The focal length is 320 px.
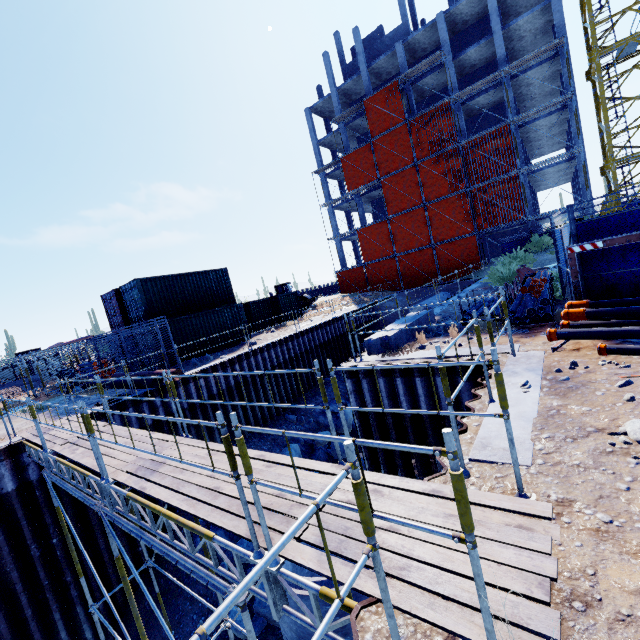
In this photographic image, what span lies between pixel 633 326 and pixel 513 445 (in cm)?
493

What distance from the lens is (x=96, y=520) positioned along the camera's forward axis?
10672 mm

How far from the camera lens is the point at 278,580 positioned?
9.41 feet

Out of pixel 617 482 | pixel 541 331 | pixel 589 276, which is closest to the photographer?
pixel 617 482

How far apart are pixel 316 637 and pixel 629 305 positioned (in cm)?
760

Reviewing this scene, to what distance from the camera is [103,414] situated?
11.3m

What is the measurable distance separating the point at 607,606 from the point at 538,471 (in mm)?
1332

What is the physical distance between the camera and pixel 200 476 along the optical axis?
15.3ft

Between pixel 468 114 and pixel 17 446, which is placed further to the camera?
pixel 468 114

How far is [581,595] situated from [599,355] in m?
4.80

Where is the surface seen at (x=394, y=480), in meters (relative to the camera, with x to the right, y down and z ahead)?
(0.82, 1.77, 3.53)

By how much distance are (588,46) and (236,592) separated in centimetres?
2599

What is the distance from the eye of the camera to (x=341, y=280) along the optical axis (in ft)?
127

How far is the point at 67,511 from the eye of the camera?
10.1m

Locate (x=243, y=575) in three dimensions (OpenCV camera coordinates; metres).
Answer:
(-0.78, 2.61, 3.27)

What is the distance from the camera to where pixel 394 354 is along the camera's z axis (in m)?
8.77

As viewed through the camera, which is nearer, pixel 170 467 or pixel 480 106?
pixel 170 467

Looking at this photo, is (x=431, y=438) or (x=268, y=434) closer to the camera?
(x=431, y=438)

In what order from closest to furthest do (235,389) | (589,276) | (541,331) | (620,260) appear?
(620,260) → (589,276) → (541,331) → (235,389)

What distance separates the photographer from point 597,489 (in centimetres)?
279

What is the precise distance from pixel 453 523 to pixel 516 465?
761 mm

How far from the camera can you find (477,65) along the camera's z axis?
102 feet

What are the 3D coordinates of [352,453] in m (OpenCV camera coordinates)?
(0.18, 0.74, 1.76)
